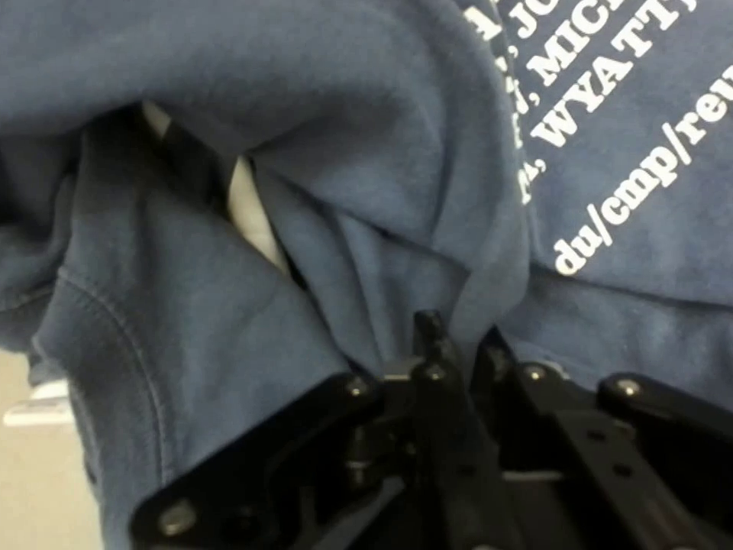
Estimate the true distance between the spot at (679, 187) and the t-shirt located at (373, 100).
Estimated: 0.097 meters.
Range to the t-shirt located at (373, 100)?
That's 0.149 meters.
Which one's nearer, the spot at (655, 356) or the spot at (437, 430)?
The spot at (437, 430), by the look of it.
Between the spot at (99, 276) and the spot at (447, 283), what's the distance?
Just about 0.103 meters.
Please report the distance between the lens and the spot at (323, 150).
Roughly 0.162 meters from the viewpoint.
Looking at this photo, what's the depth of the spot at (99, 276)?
Depth: 0.157 meters.
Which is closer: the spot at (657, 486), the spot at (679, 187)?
Looks like the spot at (657, 486).
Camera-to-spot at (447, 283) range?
Its depth is about 0.175 meters.
